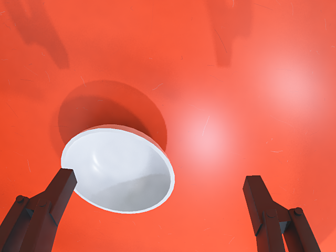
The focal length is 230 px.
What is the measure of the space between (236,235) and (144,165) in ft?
0.55

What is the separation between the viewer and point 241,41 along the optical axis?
5.68 inches

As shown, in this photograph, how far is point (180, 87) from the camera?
0.17 m

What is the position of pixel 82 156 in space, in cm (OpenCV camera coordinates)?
(-7.4, 2.6, 18.7)

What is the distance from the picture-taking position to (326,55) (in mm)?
143

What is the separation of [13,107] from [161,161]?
0.14 meters

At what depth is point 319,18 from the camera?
0.13 metres

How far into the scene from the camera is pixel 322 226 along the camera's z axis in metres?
0.27

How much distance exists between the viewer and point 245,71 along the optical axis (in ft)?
0.51

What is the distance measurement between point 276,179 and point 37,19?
25.7 cm

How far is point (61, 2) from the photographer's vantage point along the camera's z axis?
132 mm

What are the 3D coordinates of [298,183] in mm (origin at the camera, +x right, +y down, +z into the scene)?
(142, 63, 215)

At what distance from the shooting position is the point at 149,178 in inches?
7.92

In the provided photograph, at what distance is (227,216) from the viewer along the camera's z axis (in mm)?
244

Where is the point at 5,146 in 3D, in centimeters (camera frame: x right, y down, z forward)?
(-17.5, 2.2, 20.2)
